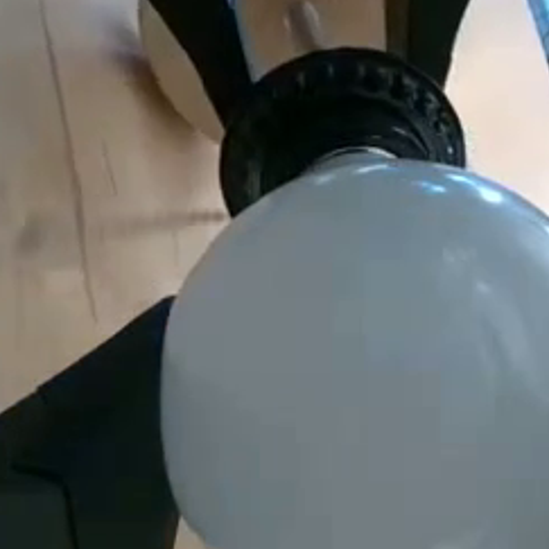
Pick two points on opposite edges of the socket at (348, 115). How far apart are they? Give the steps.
Actual span ≈ 5.1 cm
Endpoints: (222, 143), (443, 95)
Span in pixels = √((443 − 222)² + (143 − 95)²) = 226 px
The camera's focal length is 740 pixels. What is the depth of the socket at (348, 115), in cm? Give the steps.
Depth = focal length × actual span ÷ span in pixels = 740 × 5.1 ÷ 226 = 16.7 cm
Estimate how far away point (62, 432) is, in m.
0.066
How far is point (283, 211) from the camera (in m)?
0.081
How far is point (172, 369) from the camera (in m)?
0.080
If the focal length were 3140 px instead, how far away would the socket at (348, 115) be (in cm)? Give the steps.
Depth = focal length × actual span ÷ span in pixels = 3140 × 5.1 ÷ 226 = 70.9 cm
